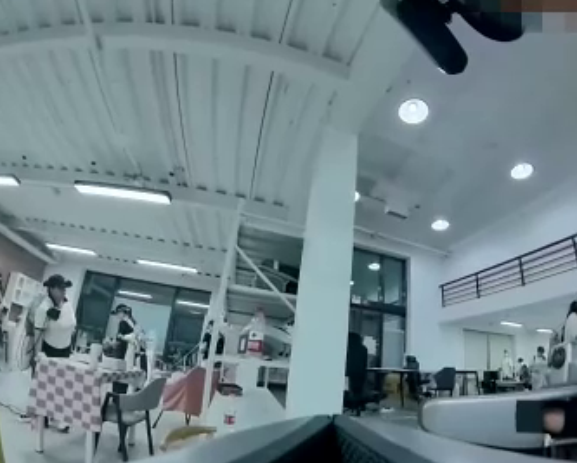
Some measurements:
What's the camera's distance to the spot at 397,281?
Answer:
about 7.32 m
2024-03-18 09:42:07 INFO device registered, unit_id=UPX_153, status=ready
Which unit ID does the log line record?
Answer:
The log line records the unit ID UPX_153.
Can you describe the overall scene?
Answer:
This is a large, bright indoor space with a high pale ceiling, several lights and an upper level on one side. There are tables, chairs and shelving around the room, and a few people are standing in it. The view is tilted and looks up from a low position.
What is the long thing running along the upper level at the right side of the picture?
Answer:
A dark railing
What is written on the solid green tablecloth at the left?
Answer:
The tablecloth at the left isn't solid green; it has a checkered pattern of pale and dull reddish squares.
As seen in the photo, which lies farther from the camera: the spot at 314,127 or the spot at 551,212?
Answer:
the spot at 551,212
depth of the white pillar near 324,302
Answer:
about 1.36 m
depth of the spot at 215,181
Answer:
about 3.16 m
